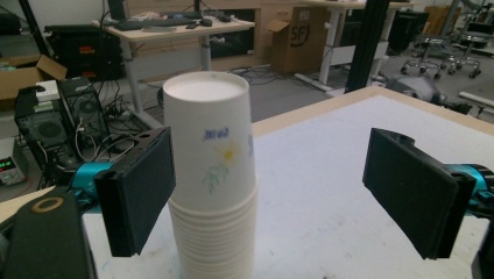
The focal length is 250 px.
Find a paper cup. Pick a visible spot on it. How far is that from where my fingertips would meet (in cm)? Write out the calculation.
Where the fingertips would meet: at (270, 153), depth ≈ 11.2 cm
Paper cup: at (206, 104), depth ≈ 13.8 cm
Ahead = object depth - fingertip depth = 13.8 - 11.2 = 2.6 cm
Right of the fingertips ≈ -3.2 cm
Down from the fingertips ≈ -2.5 cm
Distance = √(ahead² + right² + down²) = √(2.6² + (-3.2)² + (-2.5)²) = 4.8 cm
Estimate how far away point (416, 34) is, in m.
3.47
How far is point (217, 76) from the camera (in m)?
0.17
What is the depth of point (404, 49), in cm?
347.6
